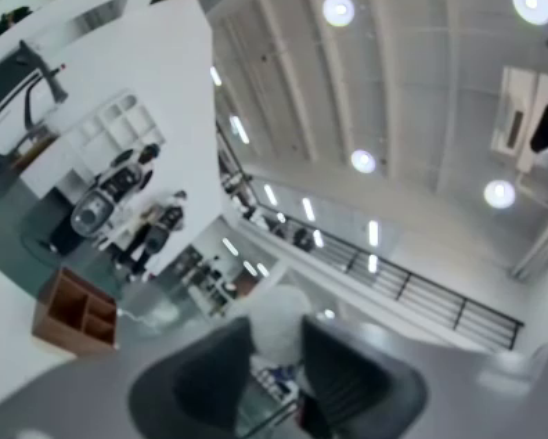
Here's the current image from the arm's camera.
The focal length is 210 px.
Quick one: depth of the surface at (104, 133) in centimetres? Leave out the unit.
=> 236
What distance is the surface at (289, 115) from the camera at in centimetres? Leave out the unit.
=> 655
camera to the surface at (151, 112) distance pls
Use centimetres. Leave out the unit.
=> 268
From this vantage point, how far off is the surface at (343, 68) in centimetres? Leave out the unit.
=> 441
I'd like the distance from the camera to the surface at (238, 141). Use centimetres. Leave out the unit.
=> 889
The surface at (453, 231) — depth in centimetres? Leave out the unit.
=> 399
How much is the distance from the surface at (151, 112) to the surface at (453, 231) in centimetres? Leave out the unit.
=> 644
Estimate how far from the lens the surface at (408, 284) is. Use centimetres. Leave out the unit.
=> 374
